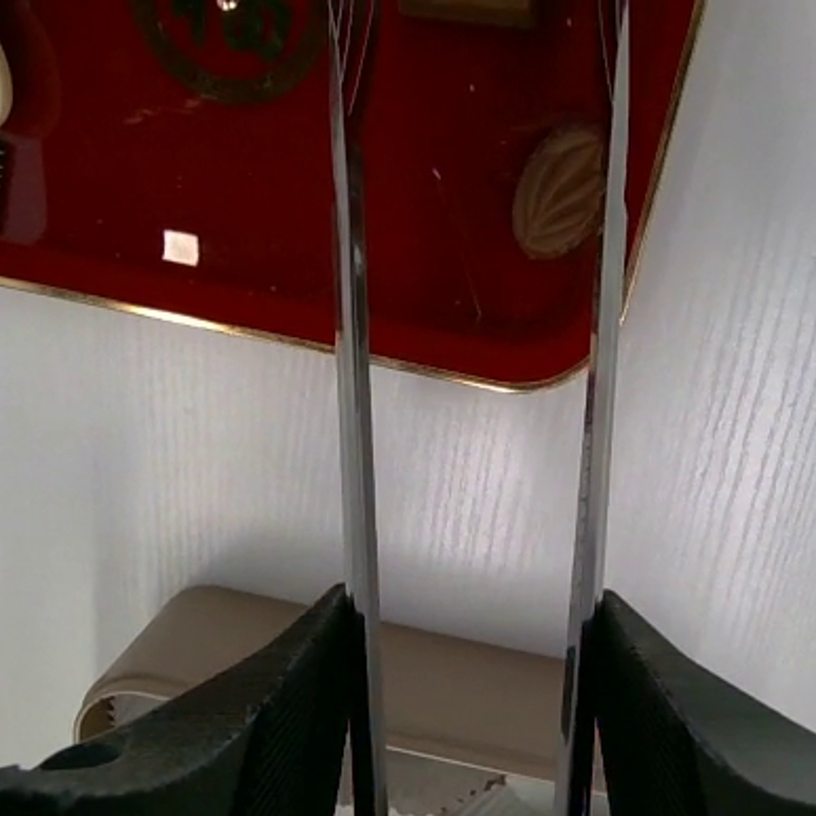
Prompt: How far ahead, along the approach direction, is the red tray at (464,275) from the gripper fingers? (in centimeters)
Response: approximately 11.9 centimeters

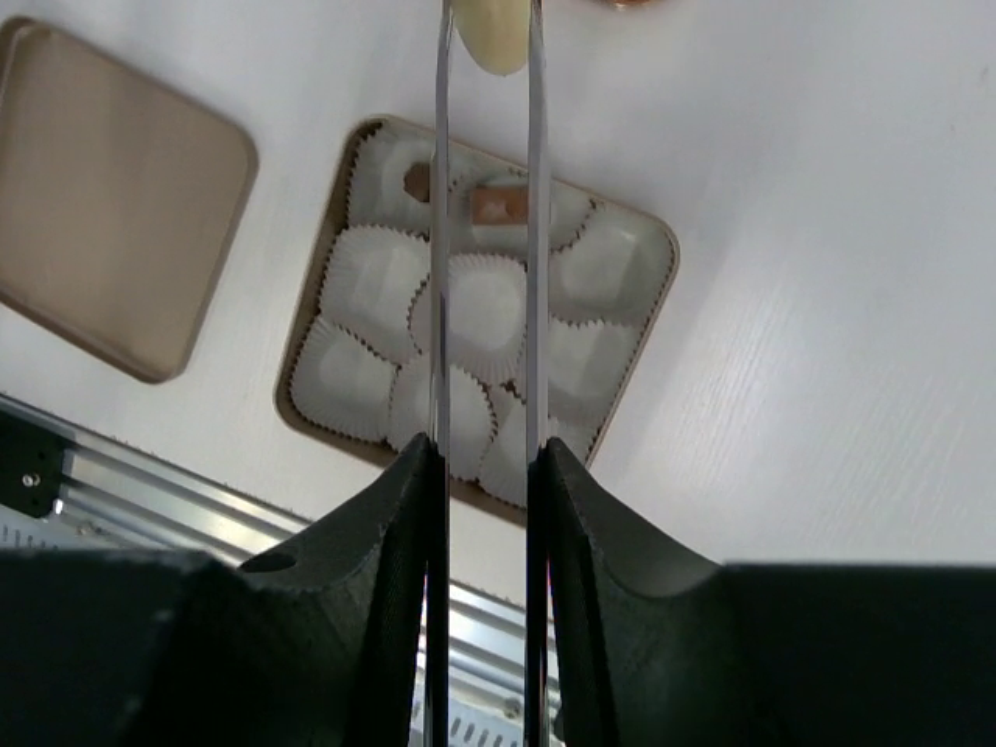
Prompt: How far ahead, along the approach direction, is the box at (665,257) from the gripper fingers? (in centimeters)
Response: approximately 17.3 centimeters

